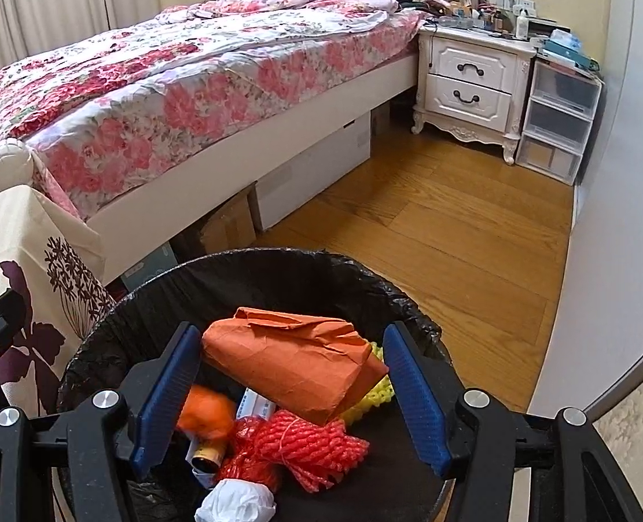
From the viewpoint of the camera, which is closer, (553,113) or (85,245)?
(85,245)

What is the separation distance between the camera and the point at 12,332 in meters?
0.106

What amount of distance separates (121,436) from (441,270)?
41.48 inches

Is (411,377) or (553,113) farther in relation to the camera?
(553,113)

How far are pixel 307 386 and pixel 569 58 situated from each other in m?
1.663

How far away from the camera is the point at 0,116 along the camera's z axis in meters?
0.506

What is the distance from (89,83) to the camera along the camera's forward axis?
0.543 metres

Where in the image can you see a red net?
(298, 445)

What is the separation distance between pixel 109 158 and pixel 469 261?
3.322 ft

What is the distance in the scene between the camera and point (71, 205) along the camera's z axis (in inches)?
20.41

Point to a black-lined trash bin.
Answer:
(106, 330)

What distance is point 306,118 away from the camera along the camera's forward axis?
102.9cm

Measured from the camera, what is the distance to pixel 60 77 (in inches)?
28.26

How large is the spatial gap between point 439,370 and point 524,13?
189.5 cm

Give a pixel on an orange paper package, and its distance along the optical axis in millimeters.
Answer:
(291, 358), 103 millimeters

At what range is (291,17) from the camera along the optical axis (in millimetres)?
1061

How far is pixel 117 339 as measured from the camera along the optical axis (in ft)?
0.807

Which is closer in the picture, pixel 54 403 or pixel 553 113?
pixel 54 403

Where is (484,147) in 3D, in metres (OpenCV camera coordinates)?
(0.816, -0.548, 1.581)

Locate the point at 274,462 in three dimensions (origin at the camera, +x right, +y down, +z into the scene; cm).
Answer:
(-3.2, 15.1, 23.6)
